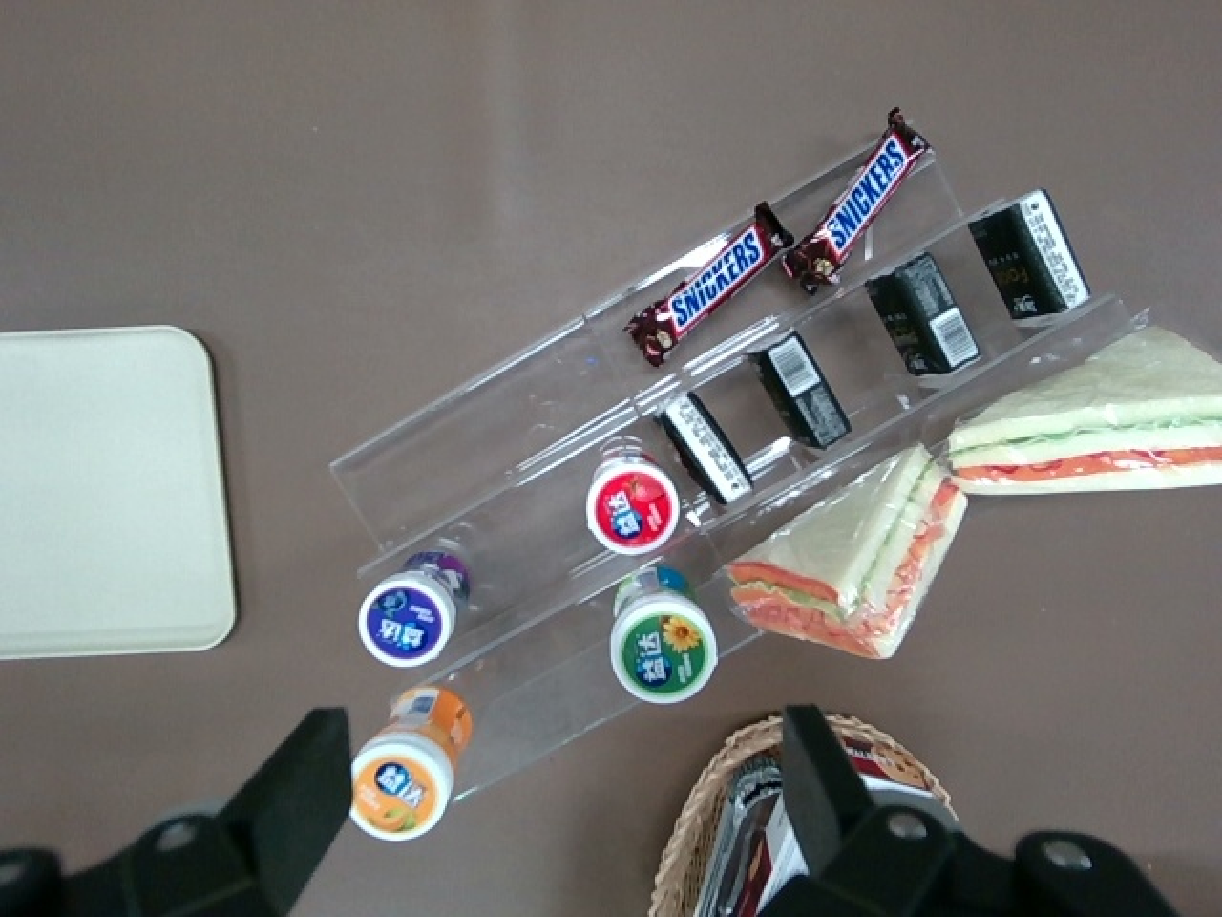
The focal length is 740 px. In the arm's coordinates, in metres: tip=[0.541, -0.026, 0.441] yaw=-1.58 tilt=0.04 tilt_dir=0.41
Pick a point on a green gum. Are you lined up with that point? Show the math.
Green gum: at (663, 642)
Where the gripper would land: (613, 506)
Gap right in the picture ≈ 0.027 m
Gap up in the picture ≈ -0.062 m
Picture right, in the arm's axes = (cos(yaw), sin(yaw)) = (cos(-1.58), sin(-1.58)) = (-0.009, -1.000)
Picture up, in the arm's axes = (-sin(yaw), cos(yaw)) = (1.000, -0.009)
Move = gap right × picture right + gap up × picture up = 0.027 × (-0.009, -1.000) + (-0.062) × (1.000, -0.009) = (-0.062, -0.026) m
New position = tip + move = (0.541, -0.026) + (-0.062, -0.026) = (0.479, -0.052) m
Distance to move = √((-0.062)² + (-0.026)²) = 0.067 m
Lined up (within 0.02 m)? 0.067 ≥ 0.02, so no
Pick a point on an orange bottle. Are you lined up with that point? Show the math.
Orange bottle: at (405, 770)
Where the gripper would land: (613, 506)
Gap right in the picture ≈ -0.109 m
Gap up in the picture ≈ -0.127 m
Picture right, in the arm's axes = (cos(yaw), sin(yaw)) = (cos(-1.58), sin(-1.58)) = (-0.009, -1.000)
Picture up, in the arm's axes = (-sin(yaw), cos(yaw)) = (1.000, -0.009)
Move = gap right × picture right + gap up × picture up = -0.109 × (-0.009, -1.000) + (-0.127) × (1.000, -0.009) = (-0.126, 0.110) m
New position = tip + move = (0.541, -0.026) + (-0.126, 0.110) = (0.415, 0.084) m
Distance to move = √((-0.126)² + 0.110²) = 0.167 m
Lined up (within 0.02 m)? 0.167 ≥ 0.02, so no
